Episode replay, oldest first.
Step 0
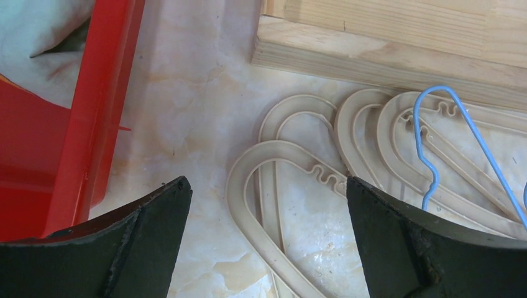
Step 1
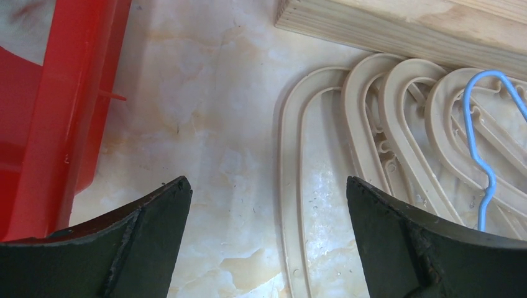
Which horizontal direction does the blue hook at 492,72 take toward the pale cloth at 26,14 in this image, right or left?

left

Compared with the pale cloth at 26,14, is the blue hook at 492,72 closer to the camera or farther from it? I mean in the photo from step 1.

farther

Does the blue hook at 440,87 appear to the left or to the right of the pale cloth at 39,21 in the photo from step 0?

right

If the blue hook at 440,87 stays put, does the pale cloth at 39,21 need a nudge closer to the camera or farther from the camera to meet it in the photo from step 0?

farther

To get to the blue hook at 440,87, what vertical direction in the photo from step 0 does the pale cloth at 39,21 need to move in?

down

